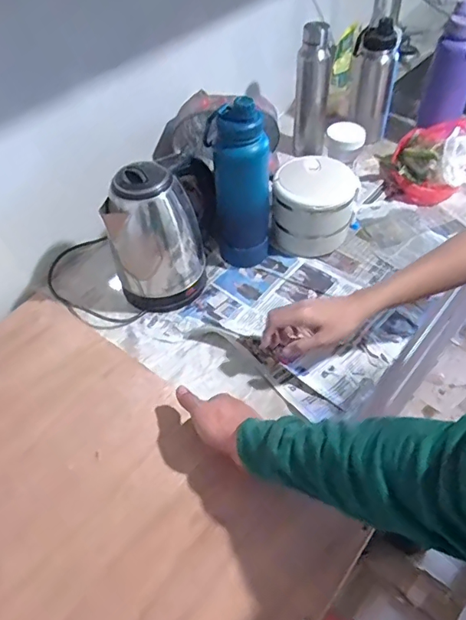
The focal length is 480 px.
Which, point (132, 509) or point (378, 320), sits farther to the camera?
point (378, 320)

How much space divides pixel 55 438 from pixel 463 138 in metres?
0.939

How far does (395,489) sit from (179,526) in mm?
272

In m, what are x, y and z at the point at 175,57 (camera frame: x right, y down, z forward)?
(-0.128, -0.570, 1.082)

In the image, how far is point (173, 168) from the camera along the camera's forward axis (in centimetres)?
73.5

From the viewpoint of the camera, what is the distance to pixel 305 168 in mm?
877

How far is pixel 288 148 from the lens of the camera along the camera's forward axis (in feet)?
3.889

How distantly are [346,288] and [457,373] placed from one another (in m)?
1.184

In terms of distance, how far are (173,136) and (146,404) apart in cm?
57.7

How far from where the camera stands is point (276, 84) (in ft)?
3.918

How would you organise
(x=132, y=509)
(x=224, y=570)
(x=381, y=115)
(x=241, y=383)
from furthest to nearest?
(x=381, y=115) → (x=241, y=383) → (x=132, y=509) → (x=224, y=570)

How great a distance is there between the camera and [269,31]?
3.713 ft

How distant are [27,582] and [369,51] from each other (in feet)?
3.717

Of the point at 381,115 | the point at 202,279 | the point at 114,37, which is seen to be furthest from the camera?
the point at 381,115

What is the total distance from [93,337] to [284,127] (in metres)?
0.780

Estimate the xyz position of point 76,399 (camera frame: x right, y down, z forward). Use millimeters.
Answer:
(-227, 130, 698)

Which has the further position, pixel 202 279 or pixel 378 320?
pixel 202 279

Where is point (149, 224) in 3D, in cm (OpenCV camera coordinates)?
(-13.1, -13.4, 75.6)

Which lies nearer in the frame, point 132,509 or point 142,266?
point 132,509

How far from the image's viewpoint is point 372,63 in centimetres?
105.9

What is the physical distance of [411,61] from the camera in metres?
1.514

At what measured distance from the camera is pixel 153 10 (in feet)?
3.373

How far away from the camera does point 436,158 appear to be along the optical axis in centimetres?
99.0
